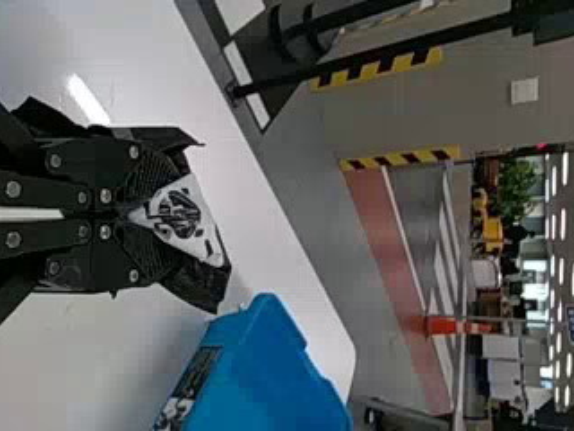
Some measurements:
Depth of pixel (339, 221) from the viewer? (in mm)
Around 2688 mm
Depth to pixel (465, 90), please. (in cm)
Around 210.1 cm
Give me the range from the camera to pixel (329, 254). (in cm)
Around 251.0 cm
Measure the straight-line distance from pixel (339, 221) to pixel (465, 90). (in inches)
Around 44.4 in
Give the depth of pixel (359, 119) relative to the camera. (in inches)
Around 96.2 in
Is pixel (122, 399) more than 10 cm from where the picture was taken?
Yes
